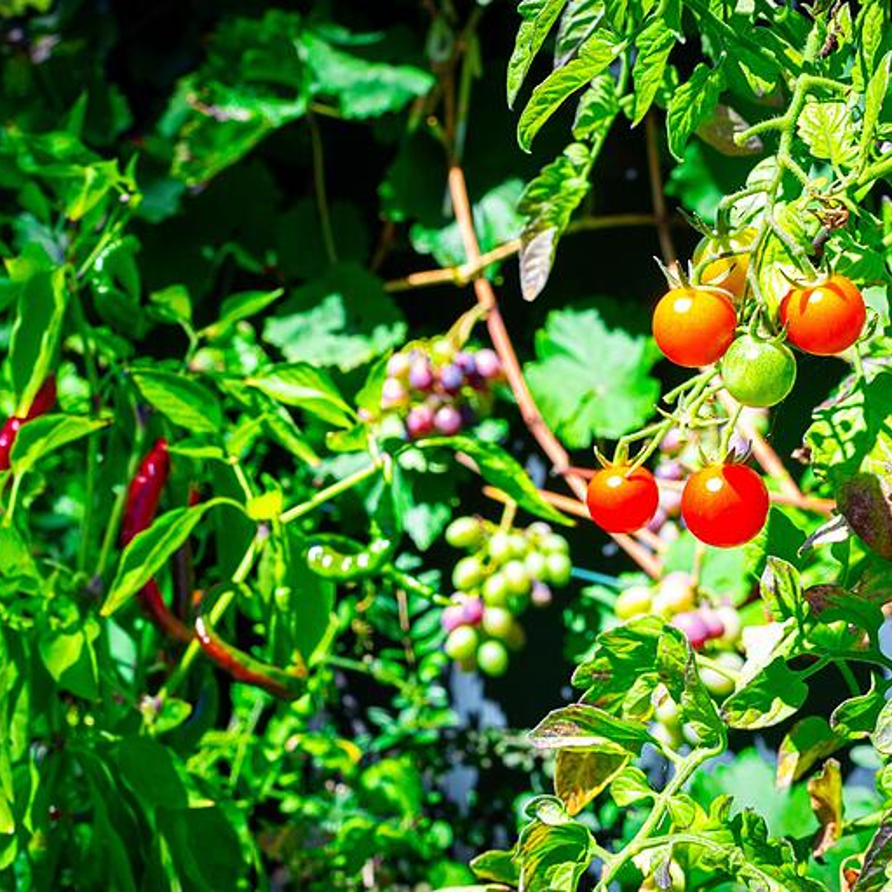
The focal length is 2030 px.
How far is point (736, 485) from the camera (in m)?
0.585
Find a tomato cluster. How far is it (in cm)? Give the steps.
Location: (743, 377)
Edge pixels: (659, 523), (756, 234)
Apparent span = √((756 − 659)² + (523 − 234)²) = 305 px
Real span ≈ 8.6 cm
Distance from the camera = focal length × real span / apparent span = 2030 × 8.6 / 305 = 57.2 cm
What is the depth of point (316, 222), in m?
1.083
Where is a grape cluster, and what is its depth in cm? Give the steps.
Location: (701, 638)
Edge pixels: (676, 574), (696, 741)
Apparent span = √((696 − 676)² + (741 − 574)²) = 168 px
Real span ≈ 6.9 cm
Distance from the camera = focal length × real span / apparent span = 2030 × 6.9 / 168 = 83.4 cm
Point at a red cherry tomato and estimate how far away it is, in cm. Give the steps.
Location: (725, 506)
Edge pixels: (682, 511), (767, 499)
Apparent span = √((767 − 682)² + (511 − 499)²) = 86 px
Real span ≈ 2.5 cm
Distance from the camera = focal length × real span / apparent span = 2030 × 2.5 / 86 = 59.0 cm
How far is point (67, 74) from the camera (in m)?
1.163
